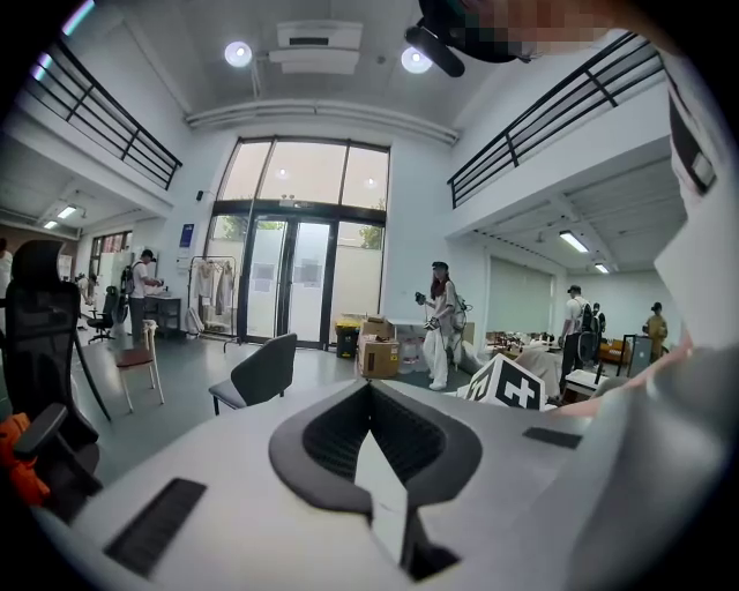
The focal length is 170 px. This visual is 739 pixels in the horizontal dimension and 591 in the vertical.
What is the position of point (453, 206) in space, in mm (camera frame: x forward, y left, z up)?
(3198, -1774, 1881)

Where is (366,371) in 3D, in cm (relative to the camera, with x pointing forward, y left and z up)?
(220.8, 1.7, -99.4)

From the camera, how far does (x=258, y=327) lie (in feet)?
9.544

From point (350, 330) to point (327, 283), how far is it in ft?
3.145

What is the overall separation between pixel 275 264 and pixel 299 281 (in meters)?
0.545

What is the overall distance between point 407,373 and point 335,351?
53.50 inches

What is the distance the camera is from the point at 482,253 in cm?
339.4

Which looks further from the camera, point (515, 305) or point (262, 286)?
point (515, 305)

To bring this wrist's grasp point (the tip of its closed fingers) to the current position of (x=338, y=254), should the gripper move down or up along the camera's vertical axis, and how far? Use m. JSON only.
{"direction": "up", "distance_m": 0.827}

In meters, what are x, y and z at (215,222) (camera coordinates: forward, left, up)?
(2.690, 3.050, 1.485)

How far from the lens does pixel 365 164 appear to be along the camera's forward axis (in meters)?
3.230

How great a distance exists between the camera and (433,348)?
2231mm

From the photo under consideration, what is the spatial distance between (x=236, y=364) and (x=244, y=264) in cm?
175.6

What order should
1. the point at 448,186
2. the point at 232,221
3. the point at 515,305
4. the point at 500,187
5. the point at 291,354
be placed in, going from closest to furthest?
the point at 291,354 → the point at 500,187 → the point at 232,221 → the point at 448,186 → the point at 515,305

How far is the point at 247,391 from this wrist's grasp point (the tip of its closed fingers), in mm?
924

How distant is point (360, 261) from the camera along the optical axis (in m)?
3.233

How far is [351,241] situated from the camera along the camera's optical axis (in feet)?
10.502

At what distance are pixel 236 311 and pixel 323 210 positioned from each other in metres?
2.489

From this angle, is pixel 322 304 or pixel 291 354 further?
pixel 322 304

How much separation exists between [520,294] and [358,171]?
493.3 cm

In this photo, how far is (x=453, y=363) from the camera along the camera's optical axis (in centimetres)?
268.3

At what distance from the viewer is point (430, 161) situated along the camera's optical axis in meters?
3.164

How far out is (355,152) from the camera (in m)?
3.187

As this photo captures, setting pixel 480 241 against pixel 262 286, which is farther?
pixel 480 241

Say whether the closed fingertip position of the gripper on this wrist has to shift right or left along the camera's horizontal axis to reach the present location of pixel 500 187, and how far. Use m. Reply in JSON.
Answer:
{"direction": "right", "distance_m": 1.840}

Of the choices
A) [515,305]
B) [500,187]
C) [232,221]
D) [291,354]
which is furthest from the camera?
[515,305]

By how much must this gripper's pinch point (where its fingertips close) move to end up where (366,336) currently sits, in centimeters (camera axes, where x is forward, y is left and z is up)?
(238.1, 2.7, -53.2)
